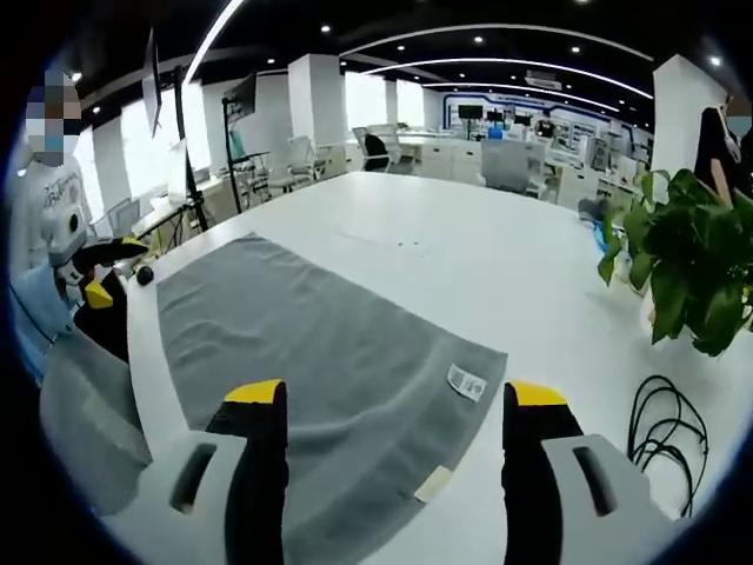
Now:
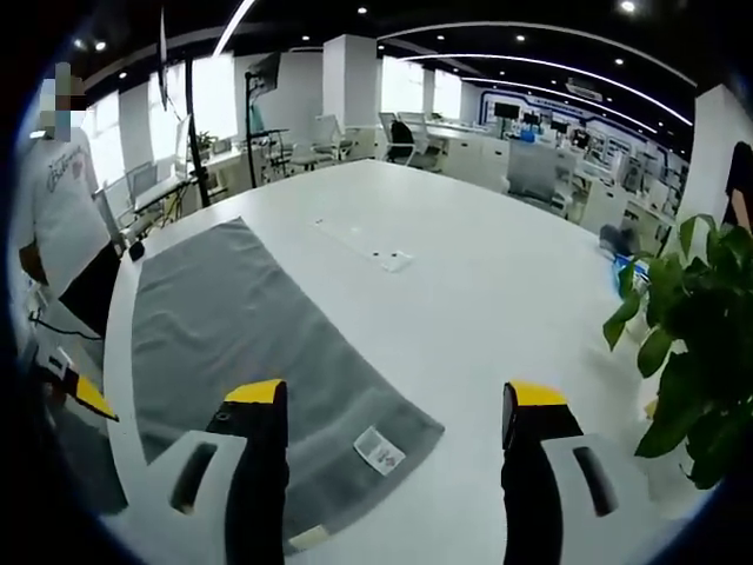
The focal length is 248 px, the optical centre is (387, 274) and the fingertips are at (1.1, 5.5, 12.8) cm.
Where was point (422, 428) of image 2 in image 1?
[491, 358]
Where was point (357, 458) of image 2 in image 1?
[451, 392]
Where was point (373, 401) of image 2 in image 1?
[445, 348]
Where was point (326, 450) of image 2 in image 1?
[423, 393]
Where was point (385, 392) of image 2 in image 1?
[451, 340]
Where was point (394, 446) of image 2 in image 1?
[475, 376]
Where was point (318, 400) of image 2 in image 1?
[396, 360]
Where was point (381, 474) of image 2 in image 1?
[474, 401]
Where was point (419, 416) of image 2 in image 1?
[485, 350]
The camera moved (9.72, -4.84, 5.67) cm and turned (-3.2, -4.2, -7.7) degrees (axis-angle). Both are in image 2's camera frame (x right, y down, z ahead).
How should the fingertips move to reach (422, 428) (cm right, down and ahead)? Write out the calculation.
In image 1: (491, 358)
Lens distortion: too large to triangulate
Depth ≈ 21.2 cm
Right of the camera ≈ 3.5 cm
Down from the camera ≈ 15.4 cm
From the fingertips = (right, down, depth) − fingertips = (3.5, 15.4, 21.2) − (1.1, 5.5, 12.8) = (2.4, 9.9, 8.4) cm
Would the fingertips close on that exact spot? no
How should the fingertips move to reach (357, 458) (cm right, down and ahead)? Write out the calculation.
In image 1: (451, 392)
Lens distortion: too large to triangulate
Depth ≈ 18.6 cm
Right of the camera ≈ -2.9 cm
Down from the camera ≈ 17.4 cm
From the fingertips = (right, down, depth) − fingertips = (-2.9, 17.4, 18.6) − (1.1, 5.5, 12.8) = (-4.0, 11.9, 5.8) cm
Would the fingertips close on that exact spot? no
